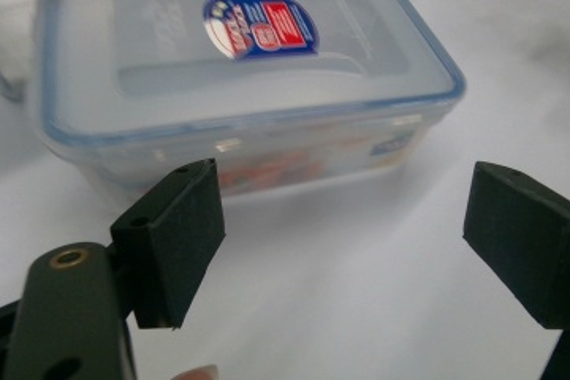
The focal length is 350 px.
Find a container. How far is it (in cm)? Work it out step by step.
Pixel: (241, 87)
Opposite edges: (26, 104), (455, 104)
Apparent size = 455 - 26 = 429 px
True size ~ 18.3 cm
Distance from the camera = focal length * true size / apparent size = 350 * 18.3 / 429 = 14.9 cm
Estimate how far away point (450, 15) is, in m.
0.351
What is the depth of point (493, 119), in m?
0.278
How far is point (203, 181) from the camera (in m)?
0.095
